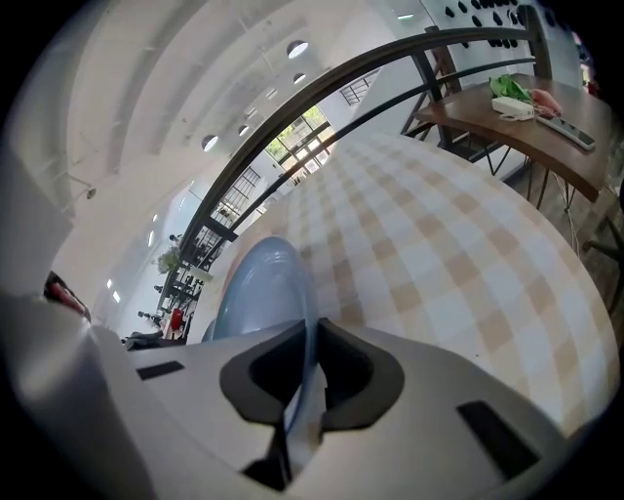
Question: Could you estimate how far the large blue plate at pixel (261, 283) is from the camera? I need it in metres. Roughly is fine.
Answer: 0.15 metres

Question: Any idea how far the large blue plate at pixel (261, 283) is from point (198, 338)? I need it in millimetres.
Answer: 625 millimetres

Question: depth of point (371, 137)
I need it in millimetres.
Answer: 397 millimetres

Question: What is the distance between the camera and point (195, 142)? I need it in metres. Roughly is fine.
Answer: 3.48 metres

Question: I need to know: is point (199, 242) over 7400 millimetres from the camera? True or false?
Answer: false

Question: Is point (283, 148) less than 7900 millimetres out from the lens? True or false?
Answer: true

